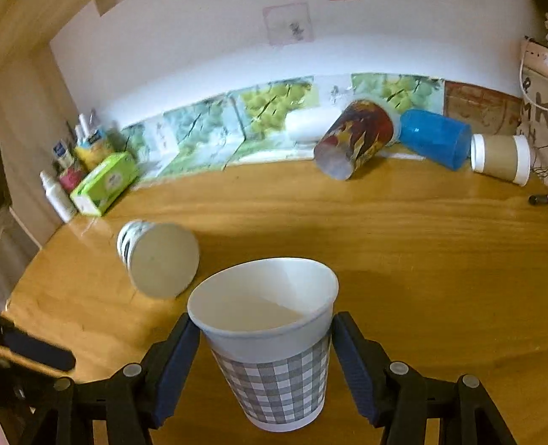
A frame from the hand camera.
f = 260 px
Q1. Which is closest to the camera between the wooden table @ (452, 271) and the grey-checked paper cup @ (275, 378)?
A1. grey-checked paper cup

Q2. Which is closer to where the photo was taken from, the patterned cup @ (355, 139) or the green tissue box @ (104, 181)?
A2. patterned cup

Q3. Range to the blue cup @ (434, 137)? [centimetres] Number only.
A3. 29.3

